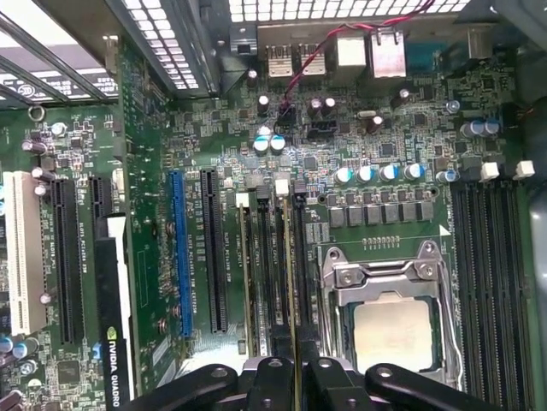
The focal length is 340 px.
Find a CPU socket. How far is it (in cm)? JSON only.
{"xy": [389, 318], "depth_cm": 18.8}
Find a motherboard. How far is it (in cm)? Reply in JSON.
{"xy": [155, 171], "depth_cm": 15.3}
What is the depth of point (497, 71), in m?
0.203
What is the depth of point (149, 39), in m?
0.130
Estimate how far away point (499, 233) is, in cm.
19.7
